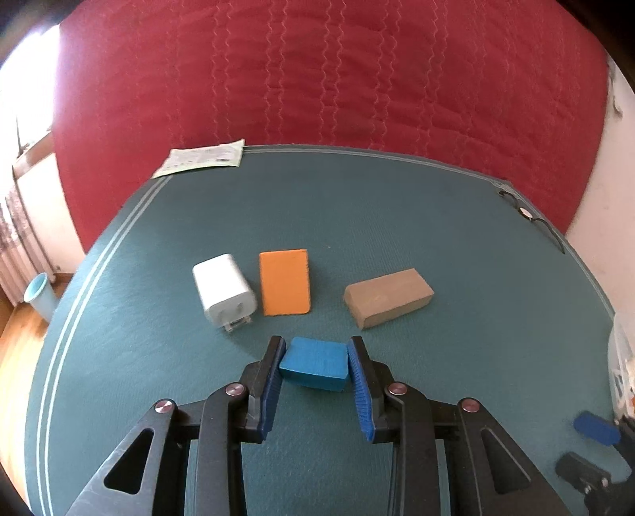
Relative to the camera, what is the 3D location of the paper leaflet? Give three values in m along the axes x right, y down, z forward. -0.179, -0.182, 0.316
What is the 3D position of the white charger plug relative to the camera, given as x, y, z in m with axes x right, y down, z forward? -0.056, 0.005, 0.137
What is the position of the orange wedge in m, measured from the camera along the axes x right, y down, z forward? -0.022, 0.002, 0.153
